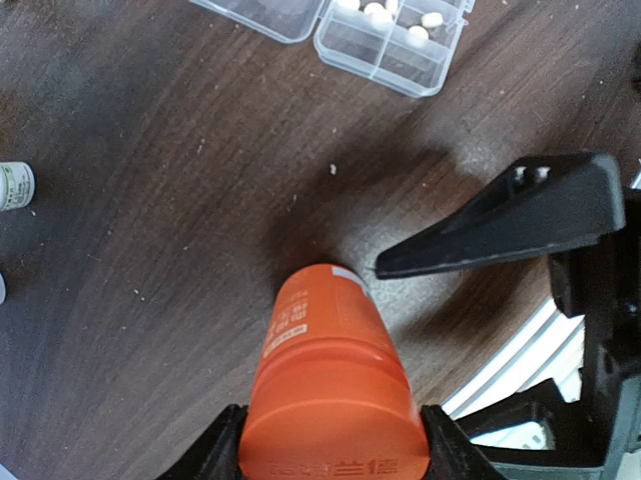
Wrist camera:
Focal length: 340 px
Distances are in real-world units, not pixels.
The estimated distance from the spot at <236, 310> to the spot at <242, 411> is 10.0 centimetres.
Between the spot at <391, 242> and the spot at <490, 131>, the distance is 8.4 centimetres.
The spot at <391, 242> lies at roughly 17.6 centimetres from the camera.
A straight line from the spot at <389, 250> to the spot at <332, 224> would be 6.5 centimetres long.
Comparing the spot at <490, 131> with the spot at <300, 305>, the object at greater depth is the spot at <490, 131>.
